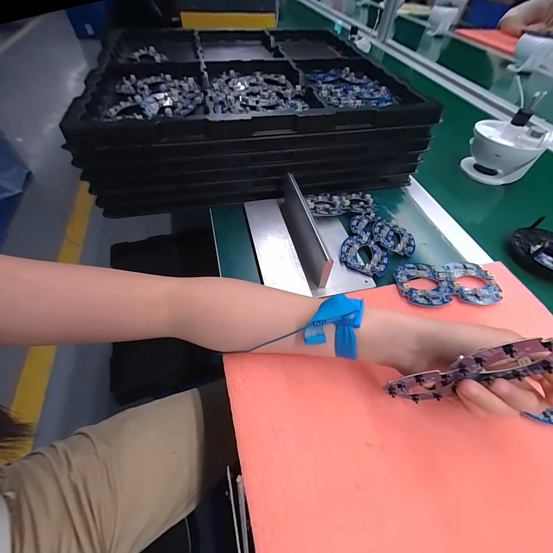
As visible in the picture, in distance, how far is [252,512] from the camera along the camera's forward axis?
0.675 feet

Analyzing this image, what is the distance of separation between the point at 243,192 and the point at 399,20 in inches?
89.53

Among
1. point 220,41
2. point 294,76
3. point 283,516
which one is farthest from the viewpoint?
point 220,41

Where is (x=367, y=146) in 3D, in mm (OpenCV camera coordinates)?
(142, -204, 416)

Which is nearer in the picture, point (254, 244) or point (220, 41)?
point (254, 244)

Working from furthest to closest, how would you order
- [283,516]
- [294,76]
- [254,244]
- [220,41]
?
[220,41], [294,76], [254,244], [283,516]

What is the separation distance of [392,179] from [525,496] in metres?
0.446

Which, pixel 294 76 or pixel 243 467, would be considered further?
pixel 294 76

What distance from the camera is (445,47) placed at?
133.9 centimetres

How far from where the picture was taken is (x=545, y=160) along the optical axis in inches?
18.68

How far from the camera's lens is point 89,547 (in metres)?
0.315

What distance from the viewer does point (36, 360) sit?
0.486 metres

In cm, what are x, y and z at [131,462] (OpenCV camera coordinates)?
(-20.3, 25.9, 37.1)

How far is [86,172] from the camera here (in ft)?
1.149

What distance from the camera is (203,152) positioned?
36.7cm

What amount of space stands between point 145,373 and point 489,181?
85.7cm

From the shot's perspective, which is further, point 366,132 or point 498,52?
point 498,52

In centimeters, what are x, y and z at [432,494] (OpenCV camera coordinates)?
(12.6, 17.6, 21.5)

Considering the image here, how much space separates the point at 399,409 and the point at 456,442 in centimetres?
5.1

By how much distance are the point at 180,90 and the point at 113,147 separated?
0.598 ft

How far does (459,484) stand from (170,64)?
0.718 metres

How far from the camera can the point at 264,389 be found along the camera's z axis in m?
0.258

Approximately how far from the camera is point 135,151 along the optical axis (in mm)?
349
